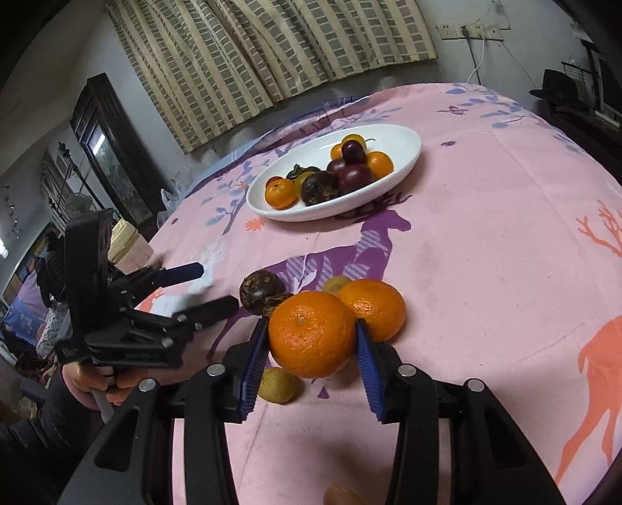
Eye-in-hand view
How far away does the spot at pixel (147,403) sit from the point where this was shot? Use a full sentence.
Measured from the camera, the spot at pixel (147,403) is 5.1 centimeters away.
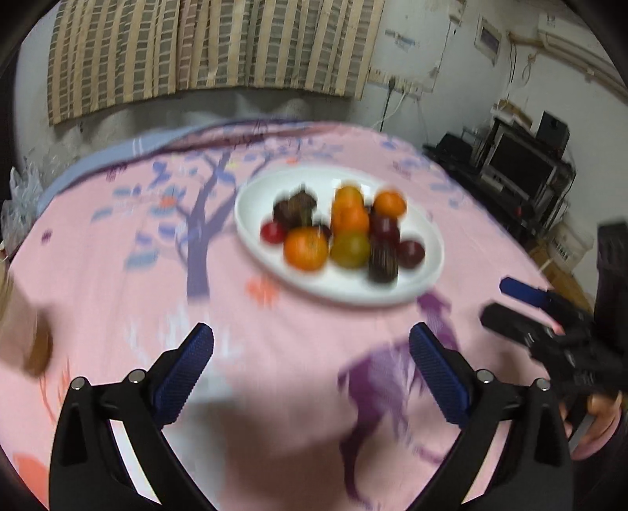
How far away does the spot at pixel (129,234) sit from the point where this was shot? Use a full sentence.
Measured from the camera, the spot at pixel (129,234) is 23.3 centimeters away.
